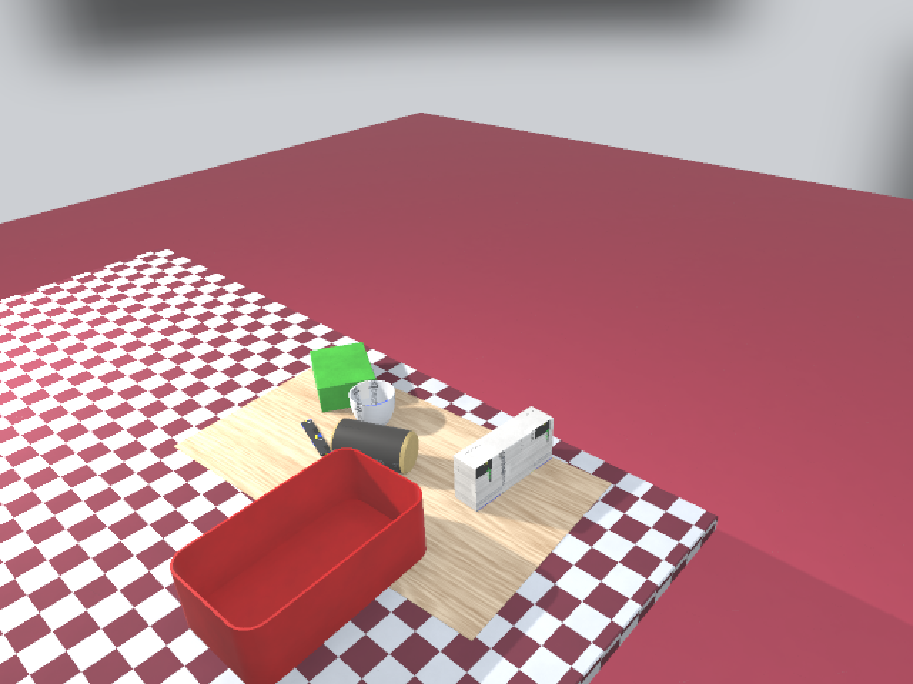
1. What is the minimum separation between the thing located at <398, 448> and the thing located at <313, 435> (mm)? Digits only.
17
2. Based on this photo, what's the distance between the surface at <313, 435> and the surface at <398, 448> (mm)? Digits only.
193
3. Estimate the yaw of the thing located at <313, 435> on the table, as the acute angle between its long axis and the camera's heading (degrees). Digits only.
28
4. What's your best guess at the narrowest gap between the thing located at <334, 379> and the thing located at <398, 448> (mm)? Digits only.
101
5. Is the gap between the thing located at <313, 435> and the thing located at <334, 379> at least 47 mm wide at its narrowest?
no
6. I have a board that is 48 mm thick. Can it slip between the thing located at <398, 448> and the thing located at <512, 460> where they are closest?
yes
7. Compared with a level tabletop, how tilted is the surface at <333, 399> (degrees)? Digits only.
90
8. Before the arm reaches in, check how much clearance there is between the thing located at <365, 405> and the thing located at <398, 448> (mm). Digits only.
33
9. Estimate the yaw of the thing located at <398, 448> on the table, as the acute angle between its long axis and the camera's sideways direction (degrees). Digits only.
20
